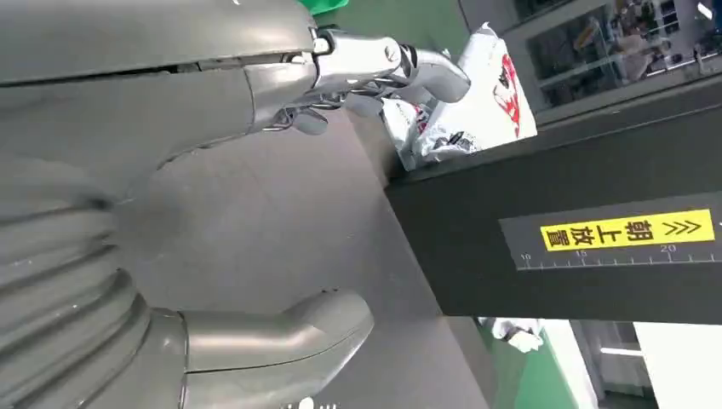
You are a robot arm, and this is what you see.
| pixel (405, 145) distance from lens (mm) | 343 |
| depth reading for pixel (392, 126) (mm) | 338 |
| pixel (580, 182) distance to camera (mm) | 224 |
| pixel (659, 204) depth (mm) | 206 |
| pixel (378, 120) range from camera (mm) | 333 |
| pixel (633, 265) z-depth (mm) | 230 |
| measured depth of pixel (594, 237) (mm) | 235 |
